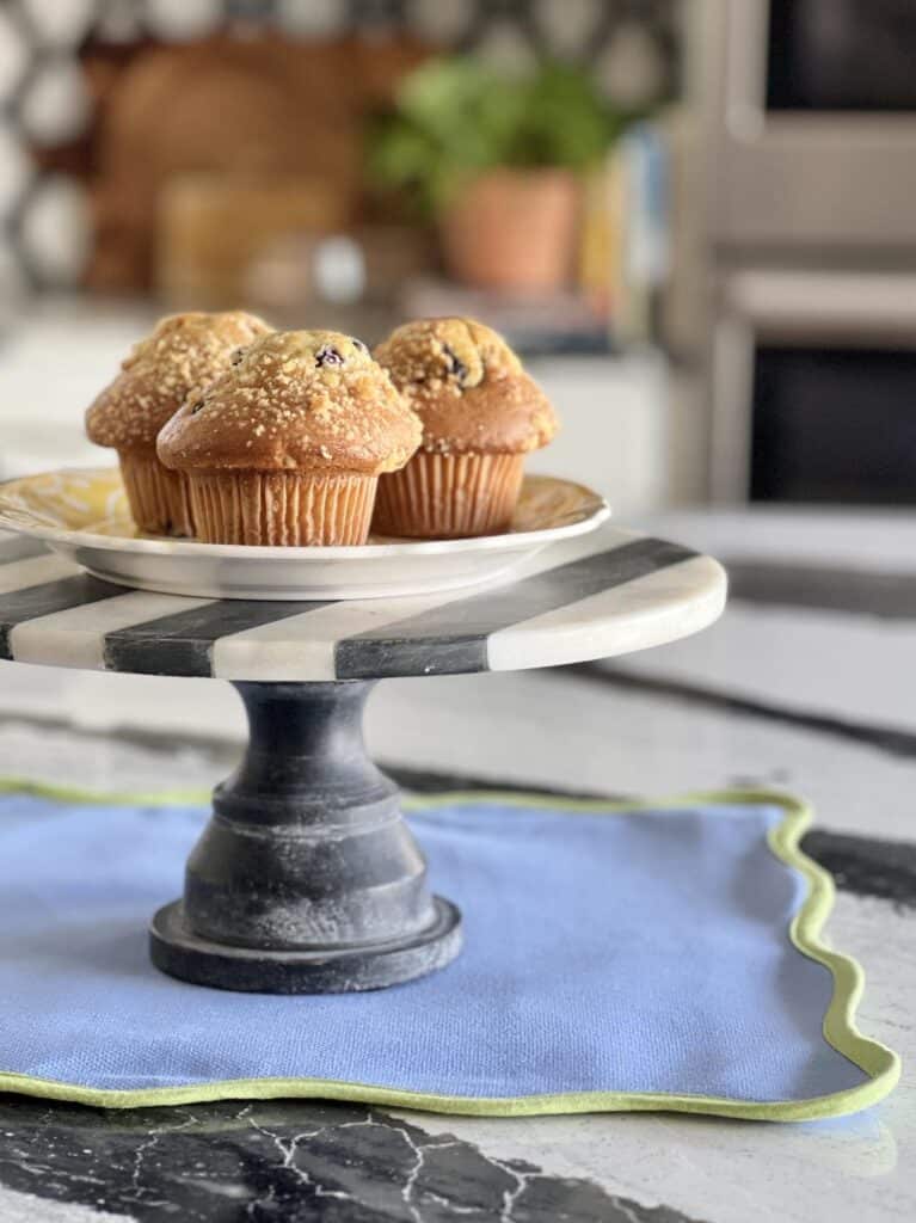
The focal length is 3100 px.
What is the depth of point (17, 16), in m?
3.045
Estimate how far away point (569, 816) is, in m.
1.311
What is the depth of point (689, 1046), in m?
1.026
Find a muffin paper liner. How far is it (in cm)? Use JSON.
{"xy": [282, 508], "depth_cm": 108.2}
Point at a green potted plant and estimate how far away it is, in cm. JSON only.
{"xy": [496, 165], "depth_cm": 303.3}
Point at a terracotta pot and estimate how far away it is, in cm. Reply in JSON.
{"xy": [512, 229], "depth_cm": 296.6}
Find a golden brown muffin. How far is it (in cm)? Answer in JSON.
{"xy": [291, 442], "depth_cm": 107.6}
